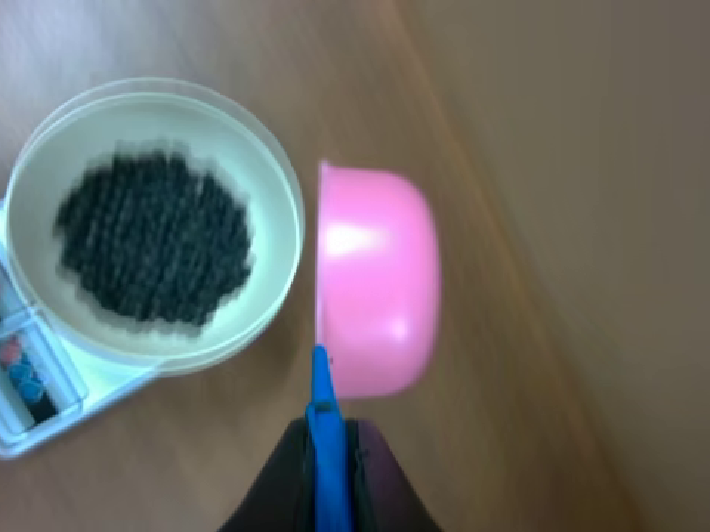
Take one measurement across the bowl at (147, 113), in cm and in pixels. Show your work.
Actual size: about 16.7 cm
Edge pixels: (9, 189), (299, 256)
Size in the image = sqrt((299 - 9)^2 + (256 - 189)^2) = 298 px
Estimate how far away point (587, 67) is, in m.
0.360
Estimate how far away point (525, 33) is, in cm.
39.0
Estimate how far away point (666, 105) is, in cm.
32.7
